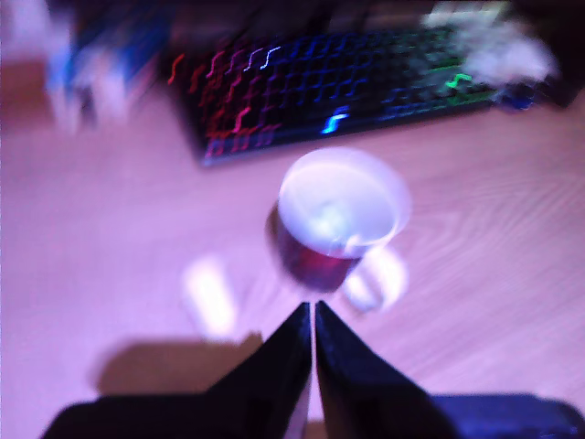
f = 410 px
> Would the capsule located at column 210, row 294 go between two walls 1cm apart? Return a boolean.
False
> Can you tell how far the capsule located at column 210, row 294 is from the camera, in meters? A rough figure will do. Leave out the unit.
0.28
